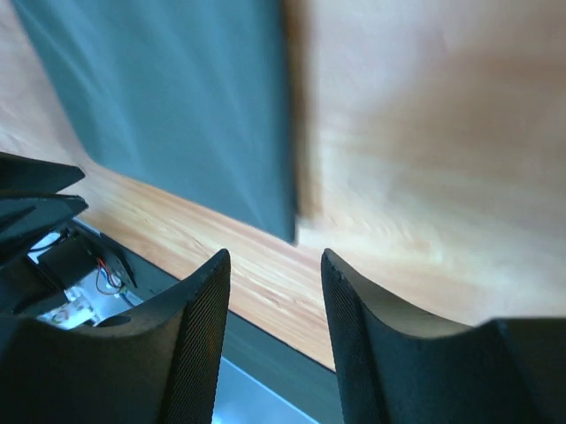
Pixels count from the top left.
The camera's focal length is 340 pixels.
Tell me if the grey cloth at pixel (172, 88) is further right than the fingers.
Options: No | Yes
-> No
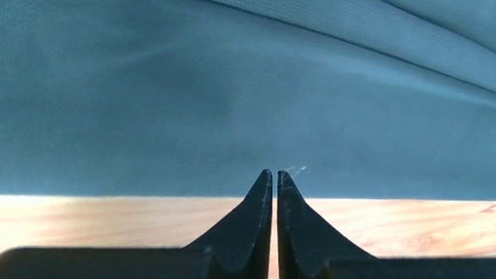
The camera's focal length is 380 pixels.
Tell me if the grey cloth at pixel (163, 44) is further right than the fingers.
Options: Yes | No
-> No
